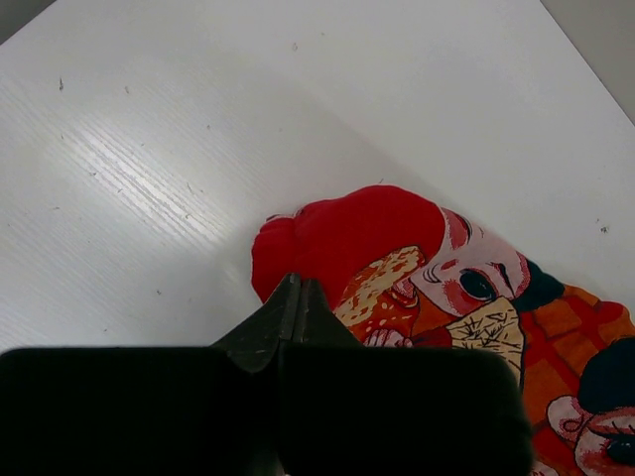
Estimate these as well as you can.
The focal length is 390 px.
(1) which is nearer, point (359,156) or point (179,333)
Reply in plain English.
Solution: When point (359,156) and point (179,333) are compared by distance to the camera, the closer is point (179,333).
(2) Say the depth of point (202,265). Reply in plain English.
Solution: The camera's distance to point (202,265) comes out to 33.8 centimetres.
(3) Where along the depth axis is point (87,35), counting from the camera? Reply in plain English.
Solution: The depth of point (87,35) is 31.4 centimetres.
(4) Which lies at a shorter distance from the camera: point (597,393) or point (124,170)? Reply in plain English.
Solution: Of the two, point (597,393) and point (124,170), the one nearest the camera is point (124,170).
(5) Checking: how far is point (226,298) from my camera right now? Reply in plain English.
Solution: The range from the camera to point (226,298) is 34.3 centimetres.
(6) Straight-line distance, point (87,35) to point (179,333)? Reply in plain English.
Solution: The 3D distance between point (87,35) and point (179,333) comes to 25.7 centimetres.
